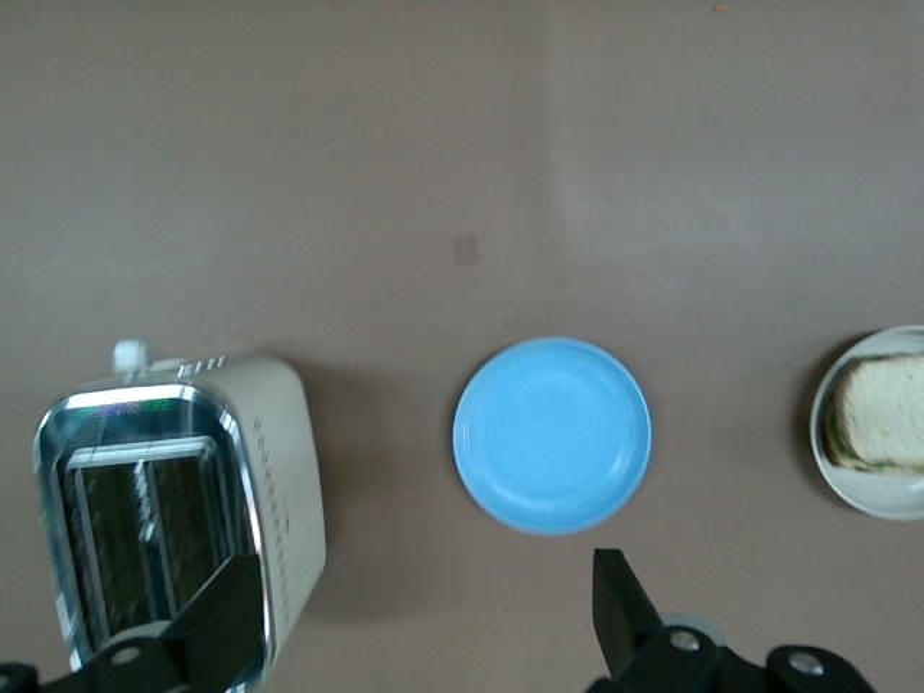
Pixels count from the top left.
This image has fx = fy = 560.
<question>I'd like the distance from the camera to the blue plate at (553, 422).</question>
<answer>57.1 cm</answer>
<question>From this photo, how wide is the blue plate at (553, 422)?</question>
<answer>19.7 cm</answer>
